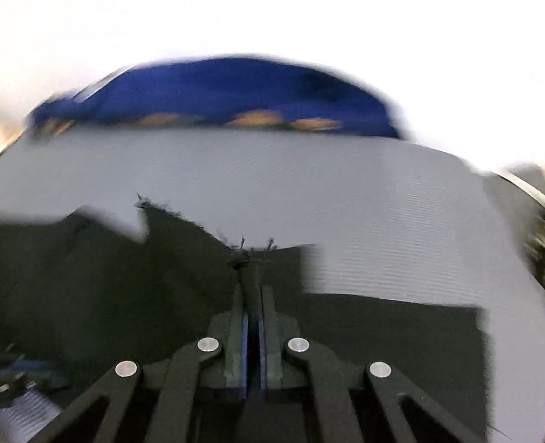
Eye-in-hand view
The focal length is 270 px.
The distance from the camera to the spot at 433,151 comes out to 455 millimetres.
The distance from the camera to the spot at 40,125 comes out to 422 millimetres.
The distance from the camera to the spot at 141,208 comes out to 322 millimetres.
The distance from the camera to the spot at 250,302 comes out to 106 millimetres.
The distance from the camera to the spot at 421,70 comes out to 391 millimetres.
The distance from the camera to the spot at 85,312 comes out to 209 millimetres.
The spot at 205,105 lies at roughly 409 millimetres from the camera.
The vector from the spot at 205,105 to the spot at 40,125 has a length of 442 millimetres.
